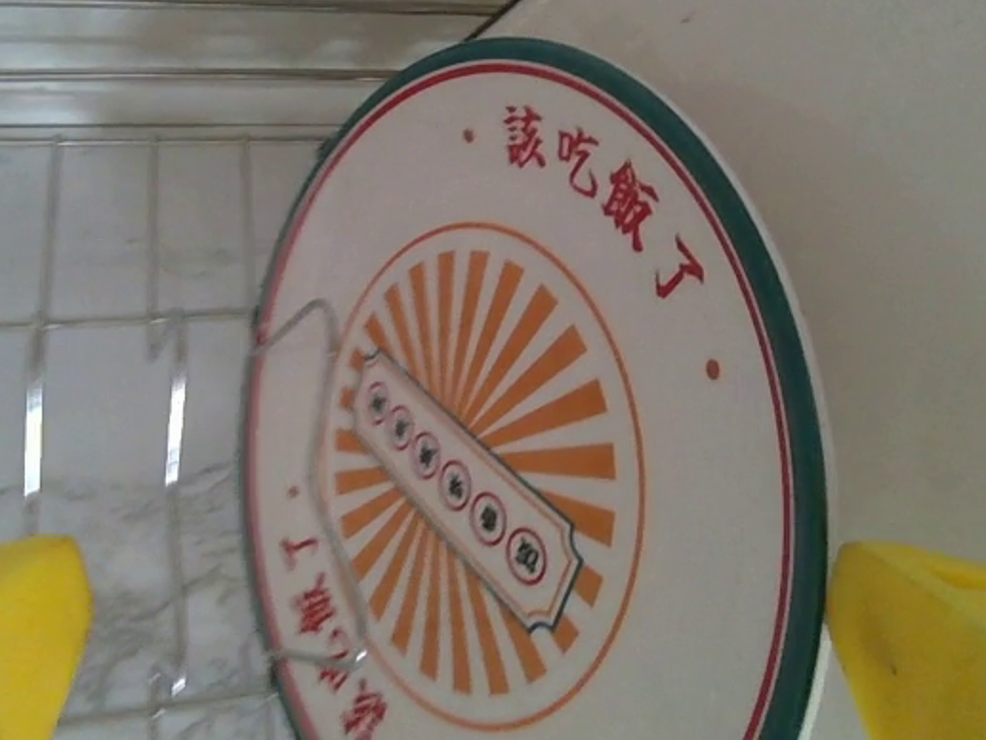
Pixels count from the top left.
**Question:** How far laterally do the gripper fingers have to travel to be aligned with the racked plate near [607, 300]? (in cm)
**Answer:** Right: 2.7 centimeters.

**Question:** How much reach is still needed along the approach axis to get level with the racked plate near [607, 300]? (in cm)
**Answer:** 5.5 centimeters.

